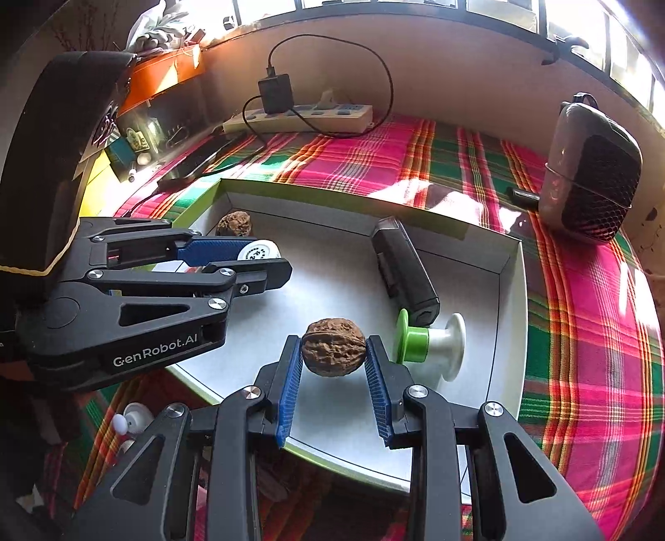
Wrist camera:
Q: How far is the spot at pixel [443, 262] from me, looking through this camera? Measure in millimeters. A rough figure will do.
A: 164
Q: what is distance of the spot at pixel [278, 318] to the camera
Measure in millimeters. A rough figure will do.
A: 152
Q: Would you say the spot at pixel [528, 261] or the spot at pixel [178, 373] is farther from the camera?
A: spot at pixel [528, 261]
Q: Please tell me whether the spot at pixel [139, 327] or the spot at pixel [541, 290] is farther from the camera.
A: spot at pixel [541, 290]
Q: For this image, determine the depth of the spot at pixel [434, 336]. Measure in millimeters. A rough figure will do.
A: 107
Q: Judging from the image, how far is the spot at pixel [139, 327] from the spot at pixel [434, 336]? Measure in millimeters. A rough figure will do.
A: 116
